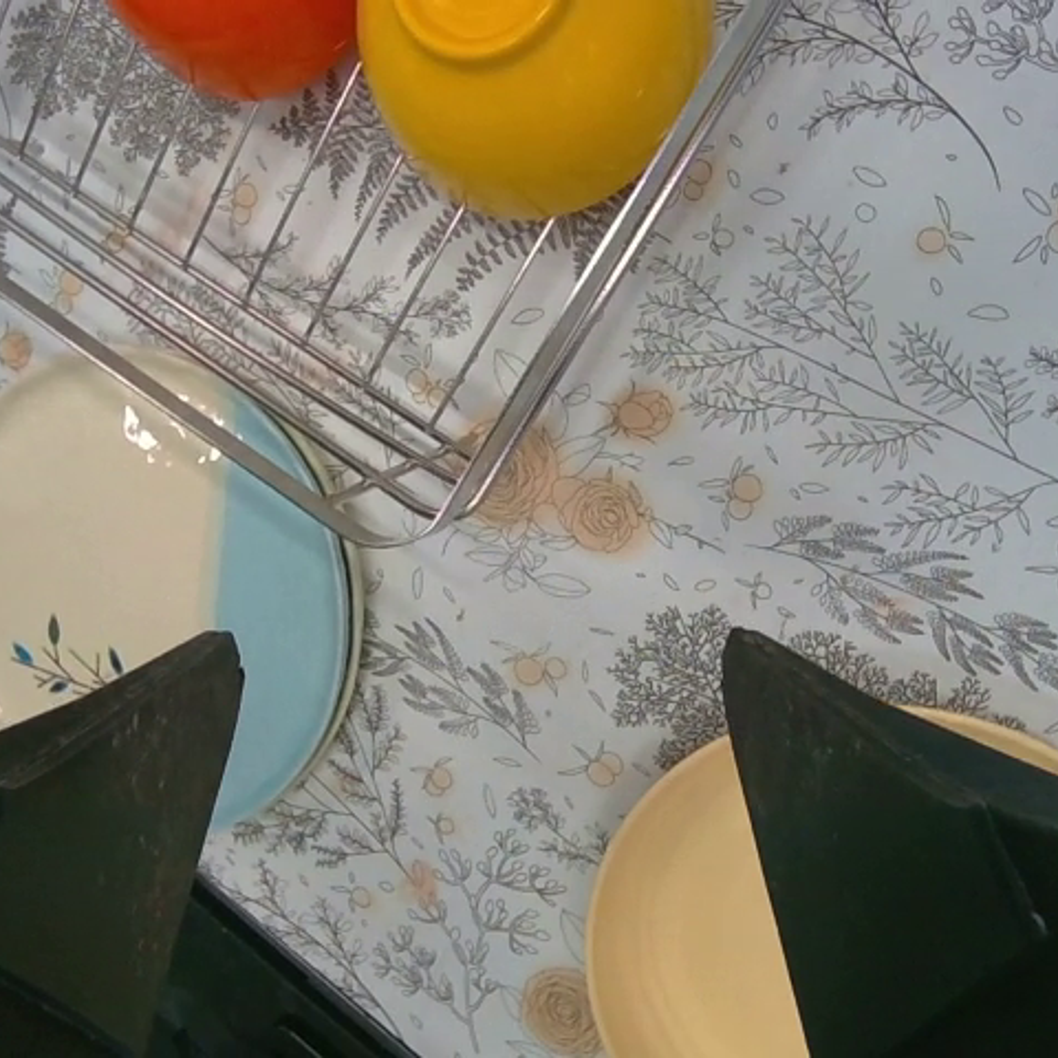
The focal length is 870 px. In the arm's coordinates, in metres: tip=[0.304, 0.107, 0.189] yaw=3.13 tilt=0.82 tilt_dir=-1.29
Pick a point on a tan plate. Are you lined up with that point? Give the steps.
Tan plate: at (686, 964)
Going straight down, the gripper lands at: (630, 548)
Gap right in the image ≈ 0.025 m
Gap up in the image ≈ -0.156 m
Image right, in the arm's axes = (cos(yaw), sin(yaw)) = (cos(3.13), sin(3.13)) = (-1.000, 0.012)
Image up, in the arm's axes = (-sin(yaw), cos(yaw)) = (-0.012, -1.000)
Move = gap right × image right + gap up × image up = 0.025 × (-1.000, 0.012) + (-0.156) × (-0.012, -1.000) = (-0.023, 0.156) m
Target = tip + move = (0.304, 0.107) + (-0.023, 0.156) = (0.281, 0.263) m
Length of the move = √((-0.023)² + 0.156²) = 0.158 m
Lined up (within 0.02 m)? 0.158 ≥ 0.02, so no
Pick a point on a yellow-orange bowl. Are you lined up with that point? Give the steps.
Yellow-orange bowl: at (527, 104)
Going straight down, the gripper lands at: (630, 548)
Gap right in the image ≈ -0.019 m
Gap up in the image ≈ 0.130 m
Image right, in the arm's axes = (cos(yaw), sin(yaw)) = (cos(3.13), sin(3.13)) = (-1.000, 0.012)
Image up, in the arm's axes = (-sin(yaw), cos(yaw)) = (-0.012, -1.000)
Move = gap right × image right + gap up × image up = -0.019 × (-1.000, 0.012) + 0.130 × (-0.012, -1.000) = (0.017, -0.130) m
Target = tip + move = (0.304, 0.107) + (0.017, -0.130) = (0.321, -0.023) m
Length of the move = √(0.017² + (-0.130)²) = 0.131 m
Lined up (within 0.02 m)? 0.131 ≥ 0.02, so no
